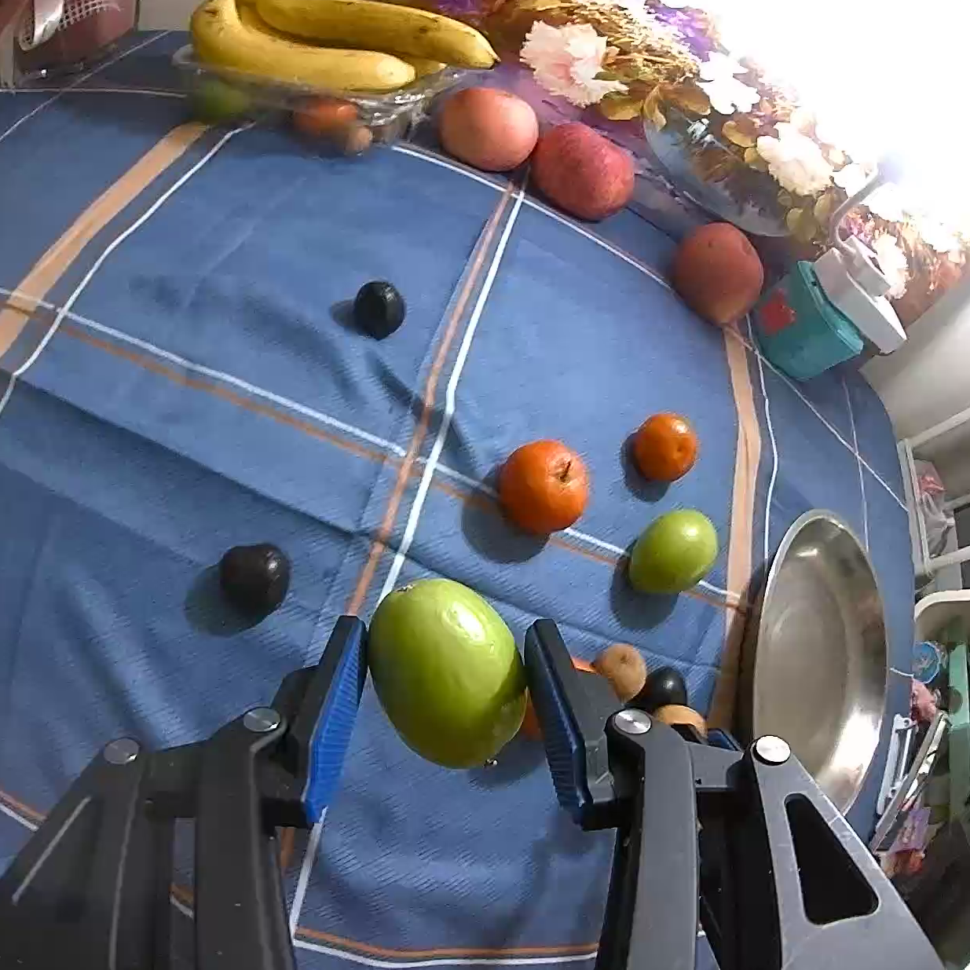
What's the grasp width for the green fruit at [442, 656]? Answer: 34 millimeters.
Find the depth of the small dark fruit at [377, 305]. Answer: 208 millimeters.
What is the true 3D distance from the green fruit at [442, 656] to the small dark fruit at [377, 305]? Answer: 166 millimeters.
